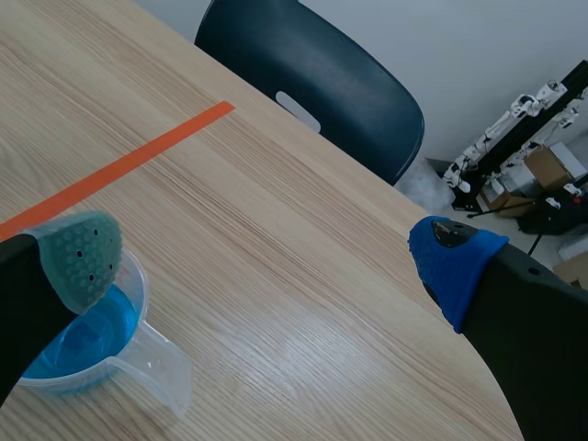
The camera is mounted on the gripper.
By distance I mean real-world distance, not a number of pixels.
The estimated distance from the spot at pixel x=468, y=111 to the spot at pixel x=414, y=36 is 439mm.
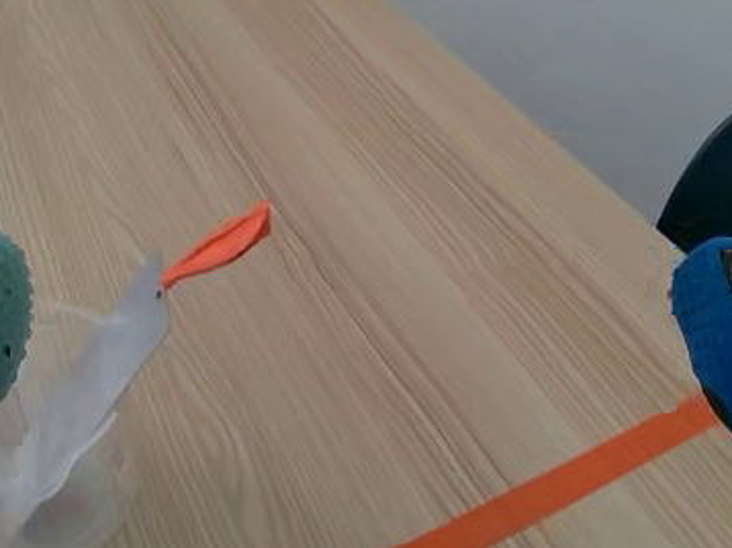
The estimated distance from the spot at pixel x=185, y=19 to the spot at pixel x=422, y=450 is 489mm.
